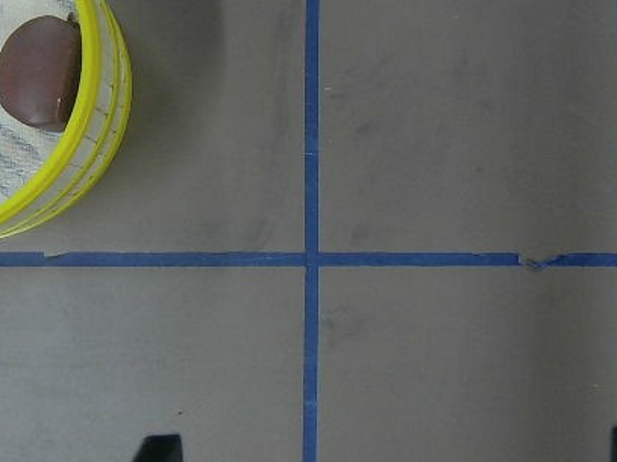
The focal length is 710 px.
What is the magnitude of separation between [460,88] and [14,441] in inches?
16.02

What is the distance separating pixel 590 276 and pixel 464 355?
111mm

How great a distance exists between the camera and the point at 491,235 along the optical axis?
517mm

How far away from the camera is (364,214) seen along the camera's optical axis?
0.515 metres

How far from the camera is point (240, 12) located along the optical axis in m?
0.509

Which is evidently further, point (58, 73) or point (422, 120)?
point (422, 120)

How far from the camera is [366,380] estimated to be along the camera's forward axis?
51.9cm

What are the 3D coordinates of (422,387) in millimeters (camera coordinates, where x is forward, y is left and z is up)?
(520, -83, -114)

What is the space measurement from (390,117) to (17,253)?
284mm

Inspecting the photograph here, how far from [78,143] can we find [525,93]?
317mm

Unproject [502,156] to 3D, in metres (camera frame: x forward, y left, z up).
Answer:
(0.516, -0.144, 0.055)

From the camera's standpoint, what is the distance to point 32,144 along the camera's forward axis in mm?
424

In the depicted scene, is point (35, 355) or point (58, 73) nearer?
point (58, 73)

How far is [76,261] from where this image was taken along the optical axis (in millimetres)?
511

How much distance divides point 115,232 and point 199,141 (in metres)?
0.088

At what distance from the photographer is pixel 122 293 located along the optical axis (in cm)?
51.3

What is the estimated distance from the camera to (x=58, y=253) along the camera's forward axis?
51.1cm

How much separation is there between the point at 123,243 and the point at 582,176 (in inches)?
13.39

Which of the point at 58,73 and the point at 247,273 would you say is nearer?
the point at 58,73

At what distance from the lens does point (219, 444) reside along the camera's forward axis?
517mm

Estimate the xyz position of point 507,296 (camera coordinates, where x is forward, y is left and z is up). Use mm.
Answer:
(519, -147, -48)
